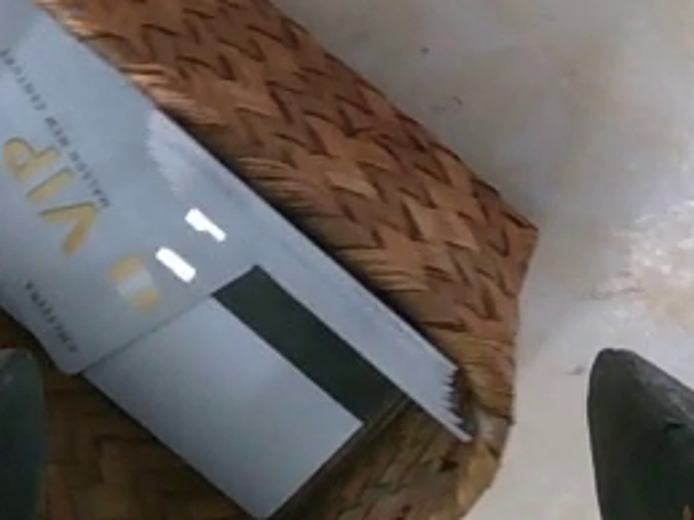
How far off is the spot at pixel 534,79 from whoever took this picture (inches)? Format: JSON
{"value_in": 8.8}
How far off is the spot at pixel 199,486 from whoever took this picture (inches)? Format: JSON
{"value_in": 10.2}
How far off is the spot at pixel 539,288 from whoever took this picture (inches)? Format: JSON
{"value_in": 9.3}
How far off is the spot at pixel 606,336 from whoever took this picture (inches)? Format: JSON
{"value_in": 9.4}
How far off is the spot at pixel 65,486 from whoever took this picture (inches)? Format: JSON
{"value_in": 9.1}
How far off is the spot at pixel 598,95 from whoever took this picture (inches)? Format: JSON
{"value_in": 8.8}
